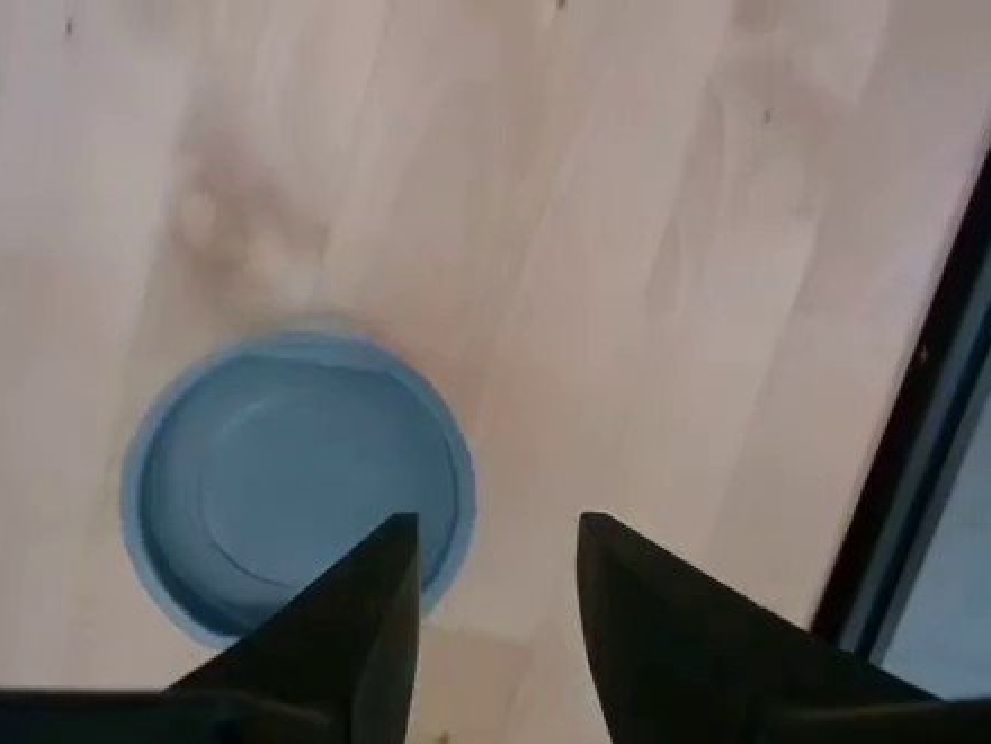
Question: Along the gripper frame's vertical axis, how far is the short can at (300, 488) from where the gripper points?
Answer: down: 1.7 in

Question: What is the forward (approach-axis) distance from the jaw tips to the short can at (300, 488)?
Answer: 4.2 in

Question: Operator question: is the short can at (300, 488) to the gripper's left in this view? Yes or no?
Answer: yes

